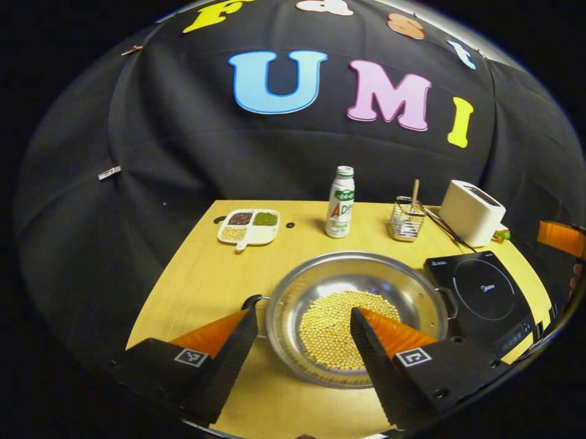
distance camera to the spot at pixel (176, 182)	647 millimeters
straight-line distance the spot at pixel (373, 332) to the spot at pixel (423, 252)	445 millimeters
deeper object, the spot at pixel (231, 261) vs the spot at pixel (357, 339)	The spot at pixel (231, 261)
3D distance between the spot at pixel (357, 339) and the spot at pixel (231, 261)	364 millimeters
